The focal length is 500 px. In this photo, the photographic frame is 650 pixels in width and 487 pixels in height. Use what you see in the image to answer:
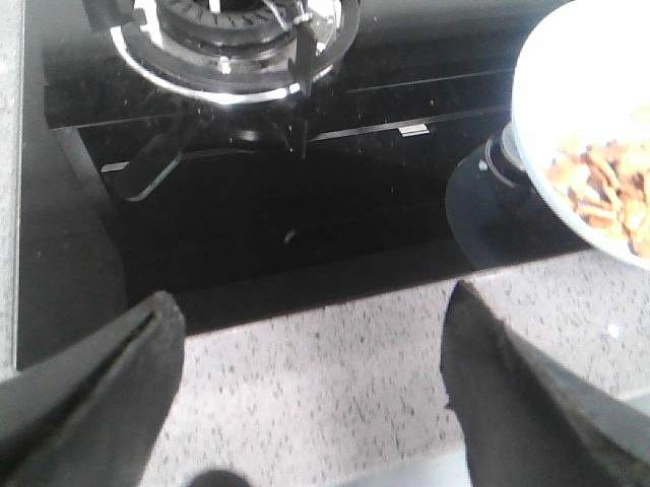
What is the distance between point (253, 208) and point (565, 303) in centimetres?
19.1

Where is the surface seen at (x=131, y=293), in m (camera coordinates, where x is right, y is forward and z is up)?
(-0.104, 0.269, -0.039)

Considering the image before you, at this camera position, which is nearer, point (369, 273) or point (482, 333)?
point (482, 333)

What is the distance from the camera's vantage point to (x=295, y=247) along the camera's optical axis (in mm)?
292

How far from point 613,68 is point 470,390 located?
29.3 centimetres

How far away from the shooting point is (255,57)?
348mm

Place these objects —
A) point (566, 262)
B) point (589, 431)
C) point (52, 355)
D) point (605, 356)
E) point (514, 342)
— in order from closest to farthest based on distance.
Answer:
1. point (589, 431)
2. point (514, 342)
3. point (52, 355)
4. point (605, 356)
5. point (566, 262)

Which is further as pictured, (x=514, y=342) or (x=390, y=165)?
(x=390, y=165)

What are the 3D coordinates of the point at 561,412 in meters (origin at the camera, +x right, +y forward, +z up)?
(0.034, 0.073, -0.028)

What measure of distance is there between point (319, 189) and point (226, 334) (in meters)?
0.11

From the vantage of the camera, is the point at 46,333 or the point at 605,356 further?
the point at 605,356

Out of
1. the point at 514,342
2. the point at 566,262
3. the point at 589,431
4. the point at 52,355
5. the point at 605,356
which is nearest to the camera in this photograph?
the point at 589,431

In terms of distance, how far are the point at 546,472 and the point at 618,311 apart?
10.00 inches

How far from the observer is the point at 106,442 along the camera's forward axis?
0.258ft

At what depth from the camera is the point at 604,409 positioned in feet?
0.23

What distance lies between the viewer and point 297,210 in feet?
1.00

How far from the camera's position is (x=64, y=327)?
0.841 feet

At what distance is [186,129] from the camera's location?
32.8 cm

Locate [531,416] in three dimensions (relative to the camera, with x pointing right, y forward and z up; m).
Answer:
(0.033, 0.080, -0.031)

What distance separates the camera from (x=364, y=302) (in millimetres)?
280

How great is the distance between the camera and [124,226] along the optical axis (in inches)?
11.35

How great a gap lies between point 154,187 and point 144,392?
0.23m

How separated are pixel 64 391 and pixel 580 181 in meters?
0.30
